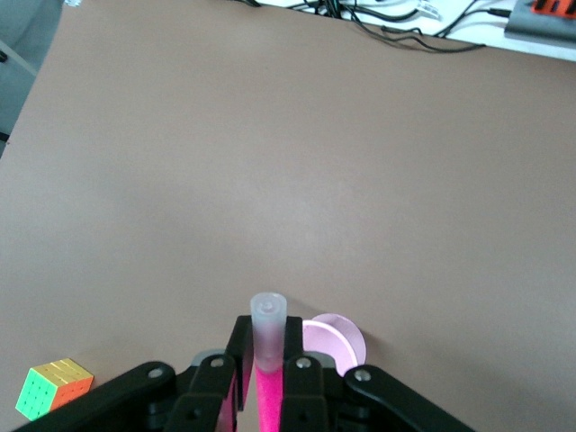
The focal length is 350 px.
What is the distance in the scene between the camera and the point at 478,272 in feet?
1.254

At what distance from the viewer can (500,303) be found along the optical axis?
0.371 m

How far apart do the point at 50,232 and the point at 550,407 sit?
732 mm

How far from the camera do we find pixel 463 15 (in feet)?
1.405

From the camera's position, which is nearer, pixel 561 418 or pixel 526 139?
pixel 561 418

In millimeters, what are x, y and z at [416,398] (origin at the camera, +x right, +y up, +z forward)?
(36, -52, 100)

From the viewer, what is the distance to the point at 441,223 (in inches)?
15.81

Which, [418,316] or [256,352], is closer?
[256,352]

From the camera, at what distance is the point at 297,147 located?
1.548 ft

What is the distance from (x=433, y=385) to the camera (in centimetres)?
38.0

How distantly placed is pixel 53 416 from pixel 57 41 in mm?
783

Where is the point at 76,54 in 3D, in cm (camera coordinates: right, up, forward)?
(-39.3, 30.3, 63.4)

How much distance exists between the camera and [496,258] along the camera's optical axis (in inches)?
14.90

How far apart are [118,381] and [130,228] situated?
47.8cm

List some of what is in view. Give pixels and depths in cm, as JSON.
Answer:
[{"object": "coloured cube", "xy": [53, 388], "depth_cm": 47.2}, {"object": "marker", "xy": [269, 361], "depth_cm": 16.0}]

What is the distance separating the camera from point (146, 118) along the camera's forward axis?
1.841ft

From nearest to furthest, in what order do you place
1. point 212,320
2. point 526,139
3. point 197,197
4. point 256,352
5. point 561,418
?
1. point 256,352
2. point 561,418
3. point 526,139
4. point 212,320
5. point 197,197

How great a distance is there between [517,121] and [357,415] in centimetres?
40.8
